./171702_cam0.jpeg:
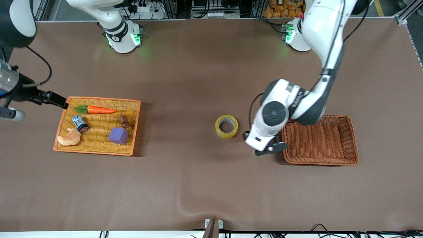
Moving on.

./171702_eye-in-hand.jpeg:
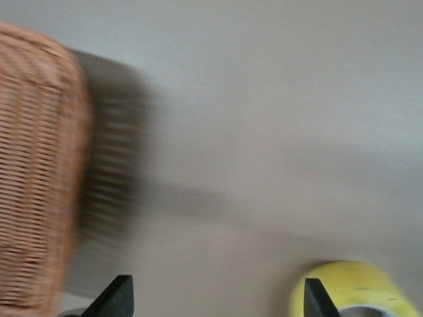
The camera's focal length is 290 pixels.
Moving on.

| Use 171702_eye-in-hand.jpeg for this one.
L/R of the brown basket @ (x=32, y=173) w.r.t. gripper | left |
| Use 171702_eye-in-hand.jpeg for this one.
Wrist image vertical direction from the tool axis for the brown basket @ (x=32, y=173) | up |
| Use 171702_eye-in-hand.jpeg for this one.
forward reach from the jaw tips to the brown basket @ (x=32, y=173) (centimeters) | 11 |
